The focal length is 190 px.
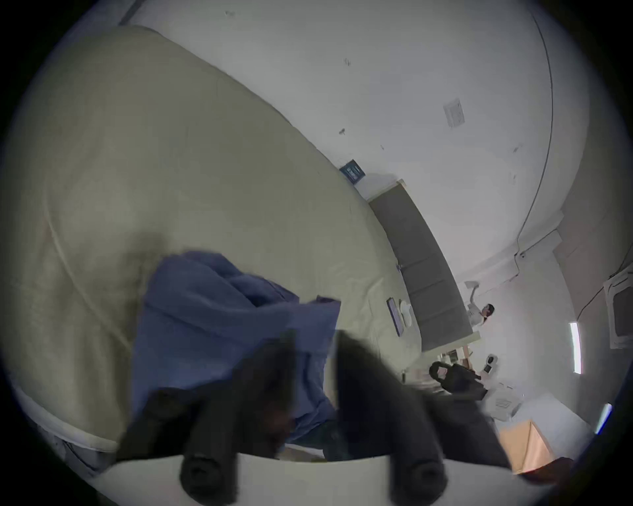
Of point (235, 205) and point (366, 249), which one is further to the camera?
point (366, 249)

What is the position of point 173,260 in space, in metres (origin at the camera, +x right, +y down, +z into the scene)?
(-0.143, 0.007, 0.151)

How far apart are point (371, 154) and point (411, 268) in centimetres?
79.7

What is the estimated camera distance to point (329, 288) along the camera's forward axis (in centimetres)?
39.6

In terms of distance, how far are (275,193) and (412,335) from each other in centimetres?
83.6

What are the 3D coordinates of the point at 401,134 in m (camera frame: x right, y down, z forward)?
(0.557, -0.792, 0.998)

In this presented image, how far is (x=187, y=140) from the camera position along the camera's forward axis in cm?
23.0

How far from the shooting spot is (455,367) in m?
0.233

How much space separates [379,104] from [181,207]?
1160 millimetres

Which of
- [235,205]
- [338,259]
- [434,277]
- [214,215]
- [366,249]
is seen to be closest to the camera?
[214,215]

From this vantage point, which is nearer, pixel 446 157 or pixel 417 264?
pixel 417 264

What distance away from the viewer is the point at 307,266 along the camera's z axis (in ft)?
1.191

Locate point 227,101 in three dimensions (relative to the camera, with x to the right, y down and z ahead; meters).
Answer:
(-0.275, -0.471, 0.406)

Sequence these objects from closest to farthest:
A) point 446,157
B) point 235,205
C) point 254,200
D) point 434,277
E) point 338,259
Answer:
point 235,205 → point 254,200 → point 338,259 → point 434,277 → point 446,157

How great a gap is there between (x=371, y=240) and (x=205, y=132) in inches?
30.31

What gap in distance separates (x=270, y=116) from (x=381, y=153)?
2.671 feet

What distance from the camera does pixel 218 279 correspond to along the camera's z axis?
177 millimetres

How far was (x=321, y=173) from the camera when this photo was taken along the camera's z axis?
0.766 meters

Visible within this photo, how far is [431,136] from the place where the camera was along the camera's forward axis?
994 millimetres

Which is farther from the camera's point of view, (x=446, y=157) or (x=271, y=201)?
(x=446, y=157)

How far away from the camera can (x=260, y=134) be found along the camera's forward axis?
0.468m

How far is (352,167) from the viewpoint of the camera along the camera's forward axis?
120.3 centimetres

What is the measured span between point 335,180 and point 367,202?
50.7 cm
